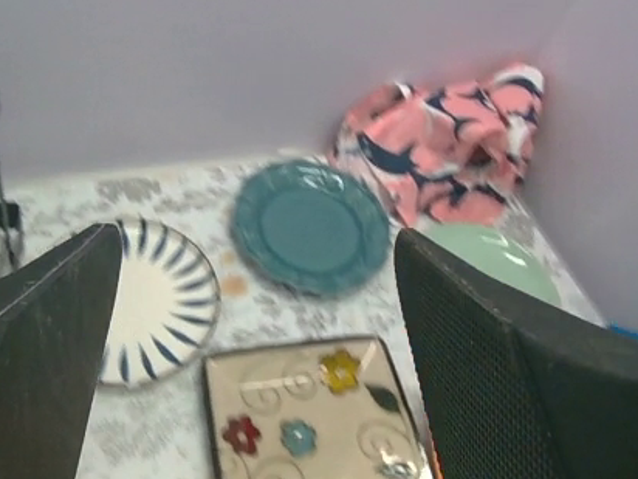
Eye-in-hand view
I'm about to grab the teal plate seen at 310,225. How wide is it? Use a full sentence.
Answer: The breadth of the teal plate seen at 310,225 is about 0.198 metres.
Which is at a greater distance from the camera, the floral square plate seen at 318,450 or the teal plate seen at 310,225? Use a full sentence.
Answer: For the floral square plate seen at 318,450 versus the teal plate seen at 310,225, the deeper object is the teal plate.
